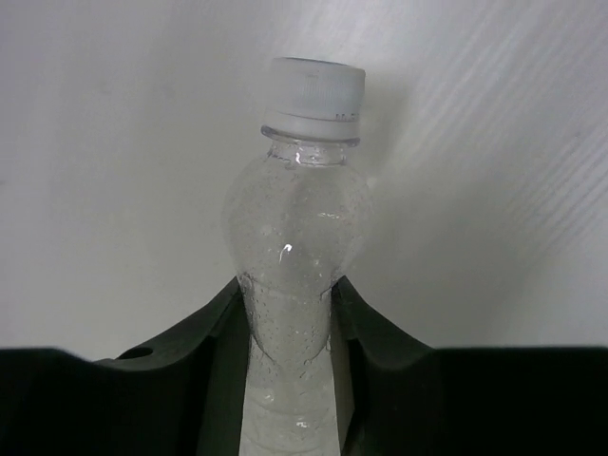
less depth (the spot at pixel (470, 261) vs the spot at pixel (523, 114)) - The spot at pixel (523, 114).
greater camera distance (the spot at pixel (396, 161), the spot at pixel (85, 351)) - The spot at pixel (85, 351).
3D distance between the spot at pixel (85, 351) and the spot at pixel (134, 388) - 30 cm.
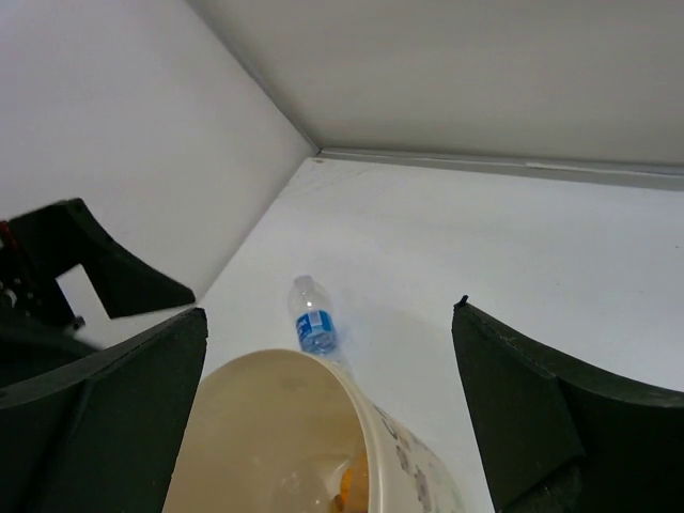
less depth (the blue-labelled bottle located at (314, 322) vs the spot at pixel (146, 184)) - The blue-labelled bottle located at (314, 322).
greater camera distance (the spot at pixel (509, 444), the spot at pixel (252, 428)) - The spot at pixel (252, 428).
3D distance between the blue-labelled bottle located at (314, 322) and the bin located at (267, 417) - 20 cm.
